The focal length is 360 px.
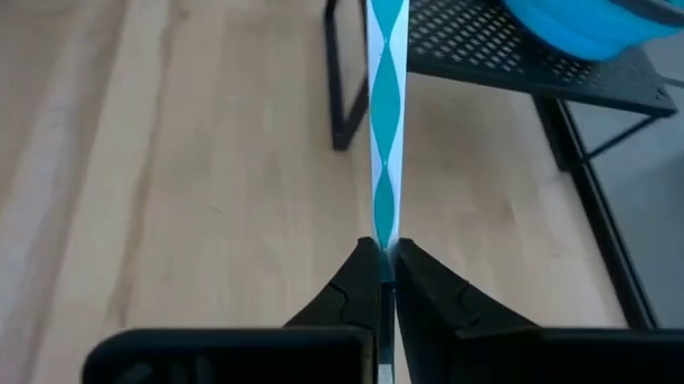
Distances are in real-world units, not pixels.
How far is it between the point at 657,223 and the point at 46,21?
241.4cm

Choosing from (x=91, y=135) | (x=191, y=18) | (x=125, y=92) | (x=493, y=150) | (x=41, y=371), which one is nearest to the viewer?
(x=41, y=371)

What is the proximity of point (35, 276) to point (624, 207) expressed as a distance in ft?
7.37

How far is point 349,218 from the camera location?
13.72 inches

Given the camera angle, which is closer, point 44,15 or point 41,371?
point 41,371

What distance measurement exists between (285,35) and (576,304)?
44.5cm

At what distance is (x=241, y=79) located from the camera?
15.02 inches

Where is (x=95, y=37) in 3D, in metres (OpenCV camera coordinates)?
(-0.242, -0.152, 0.354)

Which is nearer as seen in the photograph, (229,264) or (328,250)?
(229,264)

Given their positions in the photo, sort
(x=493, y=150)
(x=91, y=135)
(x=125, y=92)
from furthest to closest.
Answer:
(x=493, y=150), (x=125, y=92), (x=91, y=135)

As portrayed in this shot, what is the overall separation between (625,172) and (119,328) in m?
2.38

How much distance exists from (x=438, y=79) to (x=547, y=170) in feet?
0.59

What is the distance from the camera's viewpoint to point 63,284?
0.26m

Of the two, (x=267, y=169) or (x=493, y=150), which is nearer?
(x=267, y=169)

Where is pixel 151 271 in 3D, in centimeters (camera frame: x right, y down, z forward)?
(-14.8, 6.2, 28.1)

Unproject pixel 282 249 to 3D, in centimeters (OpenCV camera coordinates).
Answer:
(-5.2, 5.0, 31.7)

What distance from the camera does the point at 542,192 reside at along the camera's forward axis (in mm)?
436

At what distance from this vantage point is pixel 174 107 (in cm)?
34.5

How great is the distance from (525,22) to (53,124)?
1.367 ft

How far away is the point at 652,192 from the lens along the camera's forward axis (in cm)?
189.8

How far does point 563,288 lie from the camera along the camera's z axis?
0.38 meters

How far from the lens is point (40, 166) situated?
29.0 centimetres

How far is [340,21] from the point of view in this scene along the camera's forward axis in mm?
464
